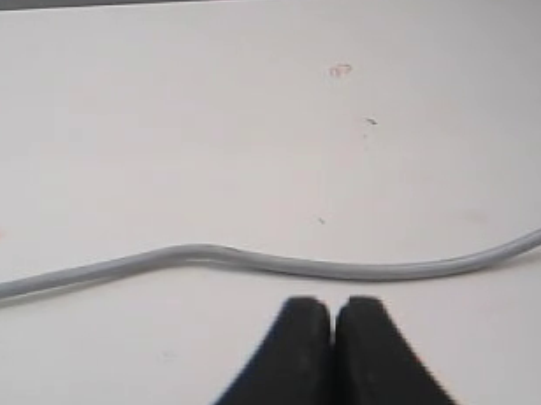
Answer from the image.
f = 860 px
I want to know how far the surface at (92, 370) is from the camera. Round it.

around 37 centimeters

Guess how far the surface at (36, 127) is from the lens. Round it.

around 54 centimeters

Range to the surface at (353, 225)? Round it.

around 44 centimeters

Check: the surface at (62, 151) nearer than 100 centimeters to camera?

yes

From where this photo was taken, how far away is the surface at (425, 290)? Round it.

around 40 centimeters

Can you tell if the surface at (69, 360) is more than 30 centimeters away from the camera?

yes

